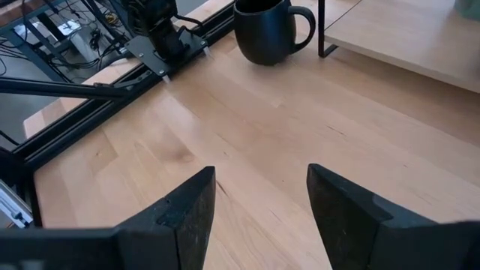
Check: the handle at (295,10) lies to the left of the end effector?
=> nope
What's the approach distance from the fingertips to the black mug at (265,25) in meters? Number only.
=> 0.313
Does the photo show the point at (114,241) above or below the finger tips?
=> below
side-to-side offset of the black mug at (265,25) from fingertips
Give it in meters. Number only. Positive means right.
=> 0.027
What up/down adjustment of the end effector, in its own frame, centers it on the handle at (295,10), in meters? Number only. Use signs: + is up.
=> 0.105
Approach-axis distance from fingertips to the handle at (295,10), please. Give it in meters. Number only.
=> 0.322
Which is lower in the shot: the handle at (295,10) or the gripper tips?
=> the gripper tips
